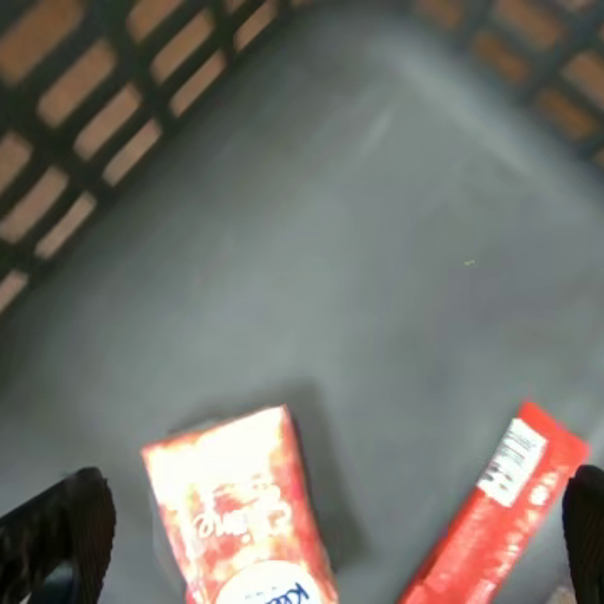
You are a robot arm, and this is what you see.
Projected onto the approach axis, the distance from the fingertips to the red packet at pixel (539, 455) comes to 11 cm.
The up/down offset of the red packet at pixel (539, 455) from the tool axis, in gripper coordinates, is 9 cm down.
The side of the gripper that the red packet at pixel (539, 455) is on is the right.
